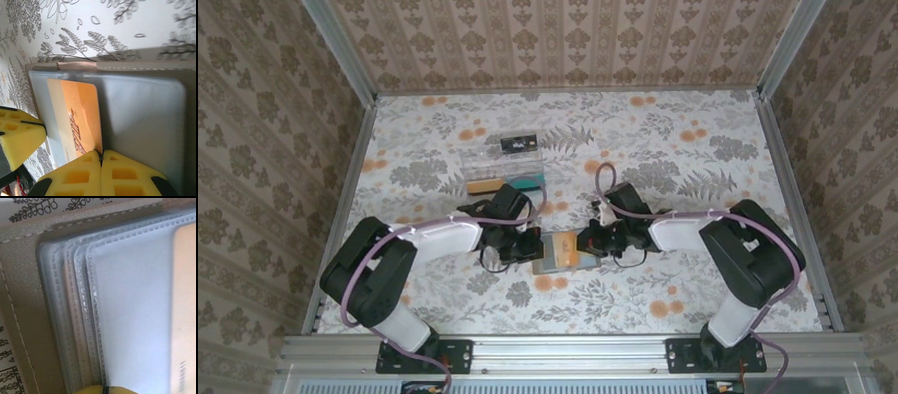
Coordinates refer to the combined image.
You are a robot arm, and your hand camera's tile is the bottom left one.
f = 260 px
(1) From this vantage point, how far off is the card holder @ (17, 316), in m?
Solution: About 0.079 m.
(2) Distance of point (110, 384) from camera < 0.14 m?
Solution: Yes
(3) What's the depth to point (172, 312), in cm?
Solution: Approximately 9.6 cm.
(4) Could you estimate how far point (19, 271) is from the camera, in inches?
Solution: Approximately 3.0 in.
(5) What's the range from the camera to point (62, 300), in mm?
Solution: 78 mm from the camera.
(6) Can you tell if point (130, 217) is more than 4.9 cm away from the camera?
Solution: Yes
